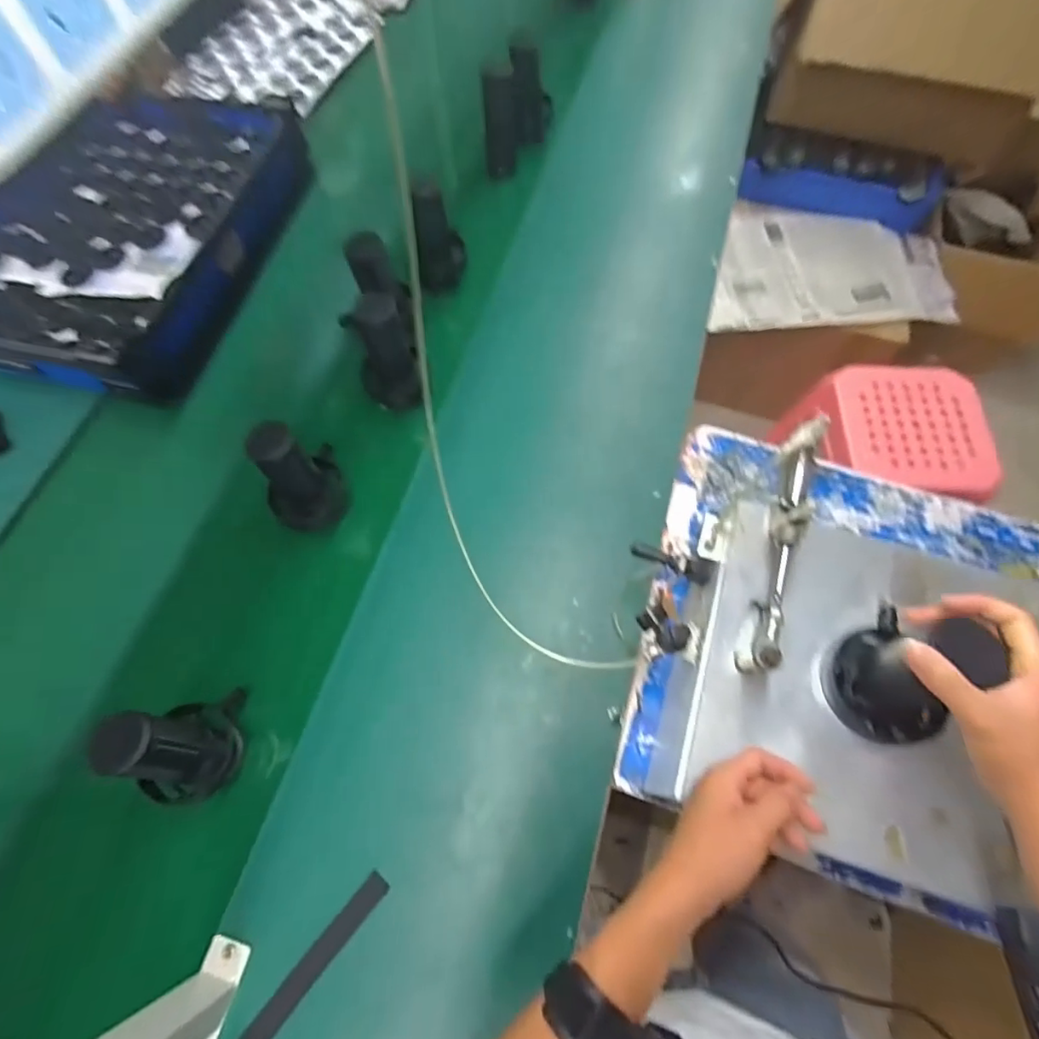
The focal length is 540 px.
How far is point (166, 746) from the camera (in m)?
0.494
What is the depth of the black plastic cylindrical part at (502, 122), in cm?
96.1
